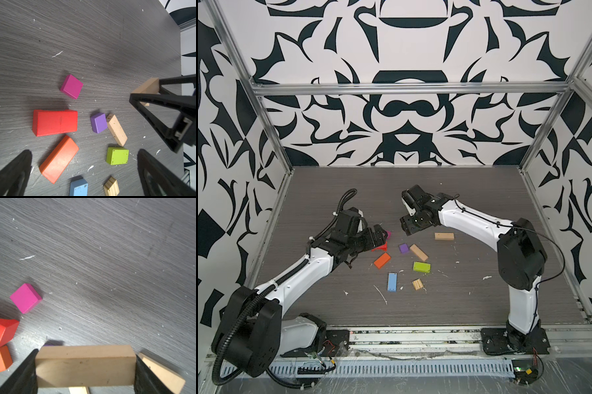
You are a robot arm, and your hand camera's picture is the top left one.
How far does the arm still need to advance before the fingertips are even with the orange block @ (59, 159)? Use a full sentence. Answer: Moving straight along its axis, the tool tip reaches the level of the orange block @ (59, 159) after 4.6 centimeters.
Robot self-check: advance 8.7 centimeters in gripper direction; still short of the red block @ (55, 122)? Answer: Nope
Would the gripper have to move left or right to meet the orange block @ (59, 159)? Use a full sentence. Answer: In the photo, the orange block @ (59, 159) is found to the left of the gripper.
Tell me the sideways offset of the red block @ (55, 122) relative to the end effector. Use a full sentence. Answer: Seen from the wrist camera, the red block @ (55, 122) is offset from the fingertips by 3.8 centimeters to the left.
